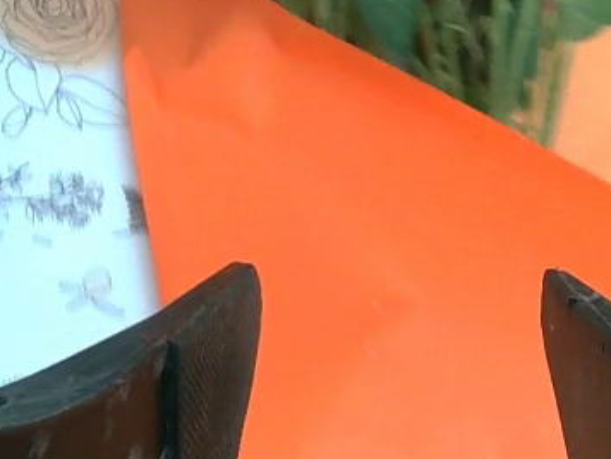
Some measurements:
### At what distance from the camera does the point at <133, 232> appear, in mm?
236

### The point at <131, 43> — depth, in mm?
232

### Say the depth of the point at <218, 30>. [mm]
225

